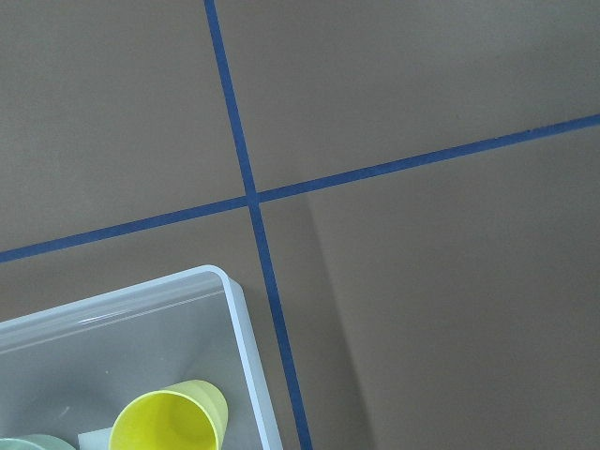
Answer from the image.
[request] I'd like the distance from the camera to pixel x=54, y=125.
A: 606mm
B: 421mm
[reply] B
[request] Depth to pixel x=178, y=242, please.
A: 403mm
B: 1233mm
C: 2155mm
D: 705mm
[reply] A
[request] What's the as-the-crow-flies distance from pixel x=178, y=242 to pixel x=54, y=125?
A: 332mm
B: 86mm
C: 169mm
D: 652mm
[reply] C
[request] What's the distance between pixel x=204, y=302 and pixel x=333, y=334?
A: 71mm
B: 119mm
C: 42mm
[reply] B
[request] How far is pixel x=32, y=353 from where the picture was taken?
A: 1545mm
B: 394mm
C: 781mm
D: 199mm
[reply] B
[request] Q: distance between pixel x=32, y=353 and pixel x=576, y=246?
A: 500mm
B: 896mm
C: 1603mm
[reply] A
[request] So how far away from us is pixel x=373, y=125 in this picture?
A: 411mm
B: 260mm
C: 165mm
[reply] A
[request] Range to pixel x=576, y=246?
A: 243mm
B: 626mm
C: 1005mm
D: 390mm
[reply] D
